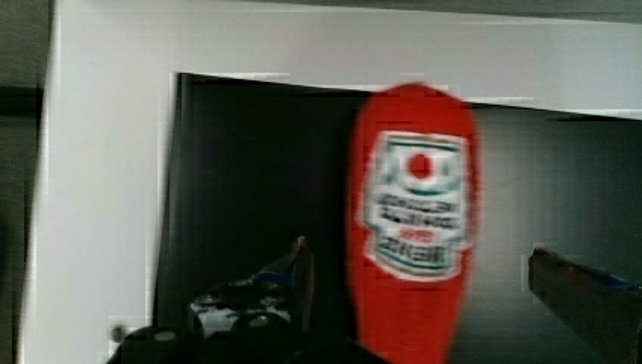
I need the actual distance from the point at (249, 325) to the point at (598, 313), not the on-screen one. Answer in centimetres. No need to be exact.

Approx. 10 cm.

I need the actual distance from the point at (262, 346) to the point at (609, 326), not the on-screen one. Answer in centimetres. No need to be exact.

Approx. 9 cm.

How far from the camera would you say the point at (249, 325) is (centimetres)? No need to be exact.

Approx. 10 cm.

Does the point at (609, 326) appear deeper in the image than the point at (262, 346)? (yes/no)

Yes.

So how far away from us is the point at (598, 313) in this picture (centimetres)? No need to be exact.

Approx. 13 cm.

